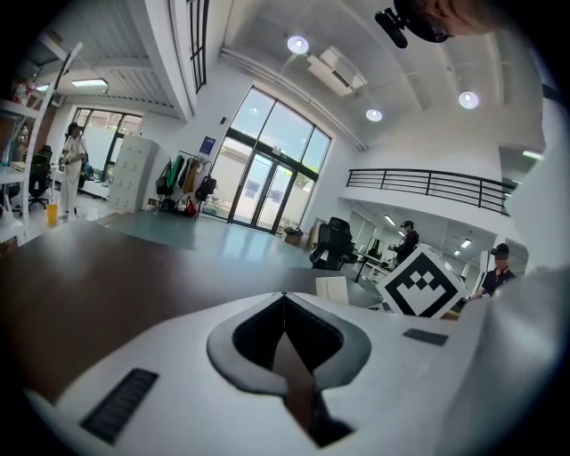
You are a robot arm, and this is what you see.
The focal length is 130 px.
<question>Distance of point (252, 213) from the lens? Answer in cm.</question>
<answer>425.7 centimetres</answer>
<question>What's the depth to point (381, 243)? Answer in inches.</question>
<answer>237.1 inches</answer>
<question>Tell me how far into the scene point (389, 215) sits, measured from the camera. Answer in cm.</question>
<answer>458.8 centimetres</answer>
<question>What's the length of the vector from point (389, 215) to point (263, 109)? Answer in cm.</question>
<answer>600.2 centimetres</answer>
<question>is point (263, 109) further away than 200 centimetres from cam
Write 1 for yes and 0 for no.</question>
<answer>1</answer>
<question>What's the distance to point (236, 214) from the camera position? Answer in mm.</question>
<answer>4039 millimetres</answer>
